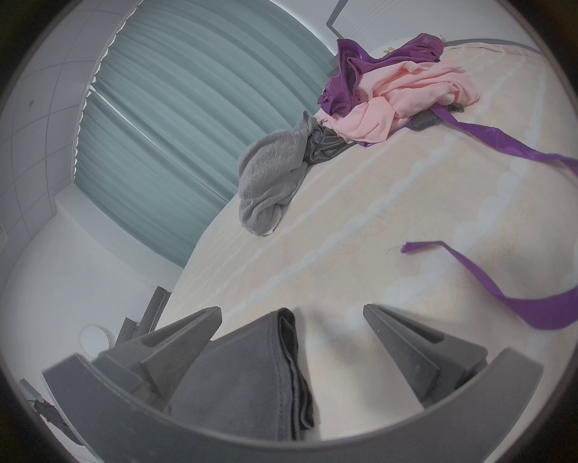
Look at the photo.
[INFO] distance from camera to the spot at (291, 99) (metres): 1.062
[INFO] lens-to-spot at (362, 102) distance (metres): 0.174
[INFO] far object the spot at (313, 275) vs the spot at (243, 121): spot at (243, 121)
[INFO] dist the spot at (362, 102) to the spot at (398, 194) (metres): 0.163
